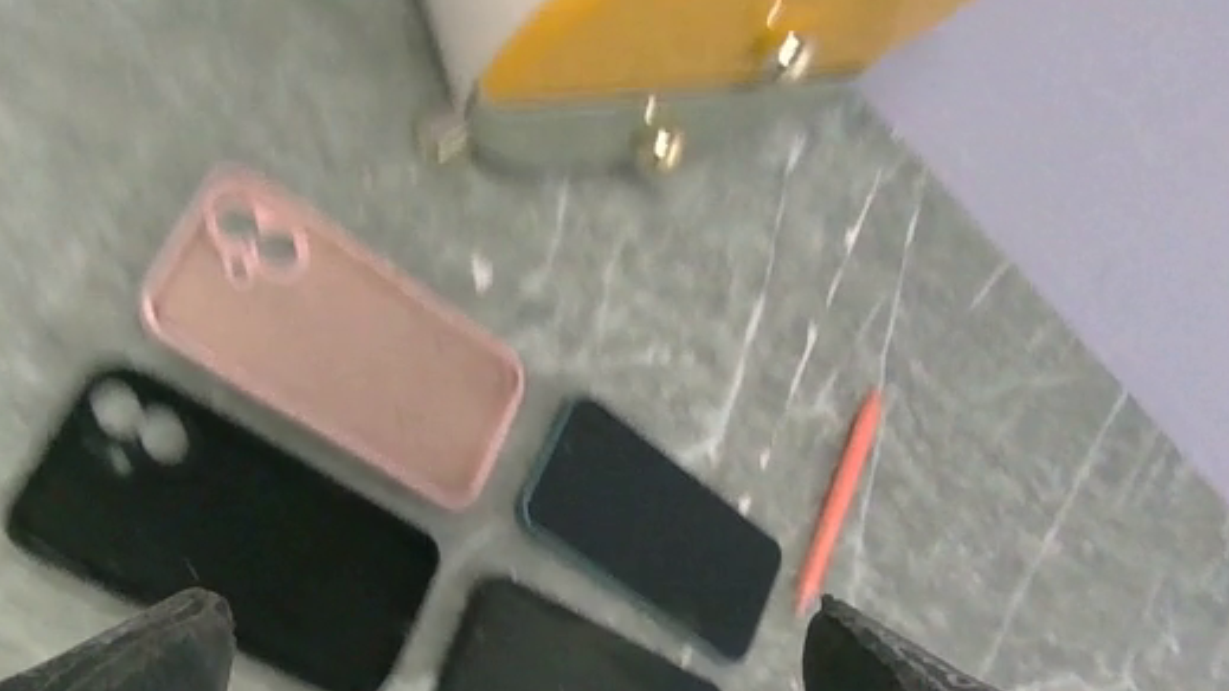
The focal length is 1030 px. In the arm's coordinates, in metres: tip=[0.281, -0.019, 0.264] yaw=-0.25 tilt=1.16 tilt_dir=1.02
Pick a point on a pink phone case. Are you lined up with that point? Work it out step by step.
Pink phone case: pixel (275, 306)
Where the gripper would land if lowered straight down: (124, 647)
Error right in the picture ≈ 0.043 m
Error up in the picture ≈ 0.134 m
Picture right, in the arm's axes = (cos(yaw), sin(yaw)) = (cos(-0.25), sin(-0.25)) = (0.969, -0.247)
Picture up, in the arm's axes = (-sin(yaw), cos(yaw)) = (0.247, 0.969)
Move = error right × picture right + error up × picture up = 0.043 × (0.969, -0.247) + 0.134 × (0.247, 0.969) = (0.075, 0.119) m
New position = tip + move = (0.281, -0.019) + (0.075, 0.119) = (0.356, 0.100) m
Length of the move = √(0.075² + 0.119²) = 0.141 m
Lined up (within 0.02 m)? 0.141 ≥ 0.02, so no
